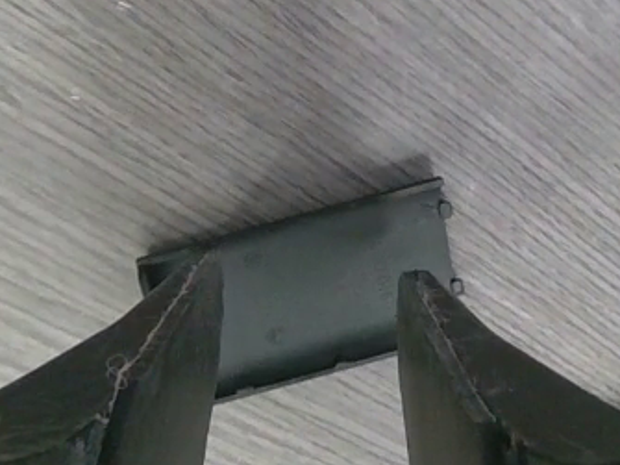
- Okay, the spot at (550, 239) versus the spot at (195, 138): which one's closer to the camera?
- the spot at (195, 138)
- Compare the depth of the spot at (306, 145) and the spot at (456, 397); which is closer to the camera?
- the spot at (456, 397)
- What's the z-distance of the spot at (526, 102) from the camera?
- 6.1 inches
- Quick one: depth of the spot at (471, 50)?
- 5.8 inches
